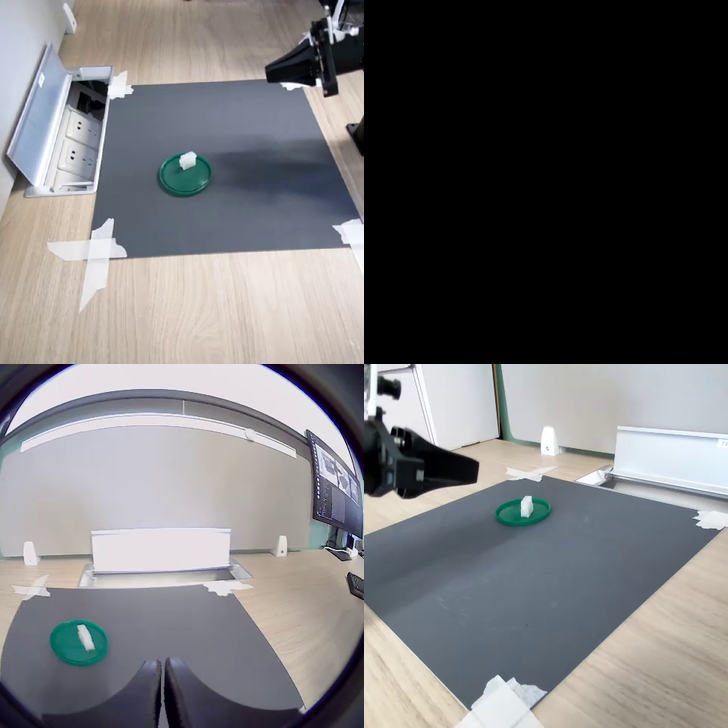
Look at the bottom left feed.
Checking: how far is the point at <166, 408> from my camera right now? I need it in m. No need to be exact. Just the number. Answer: 0.38
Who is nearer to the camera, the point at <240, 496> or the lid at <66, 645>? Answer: lid at <66, 645>
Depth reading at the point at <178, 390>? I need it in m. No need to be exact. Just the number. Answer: 0.35
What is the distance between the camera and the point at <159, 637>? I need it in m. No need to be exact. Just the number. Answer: 0.25
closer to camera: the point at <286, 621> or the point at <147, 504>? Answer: point at <286, 621>
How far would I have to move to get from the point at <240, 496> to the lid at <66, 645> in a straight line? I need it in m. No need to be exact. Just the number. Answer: 0.46
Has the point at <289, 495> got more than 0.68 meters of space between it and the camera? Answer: No.
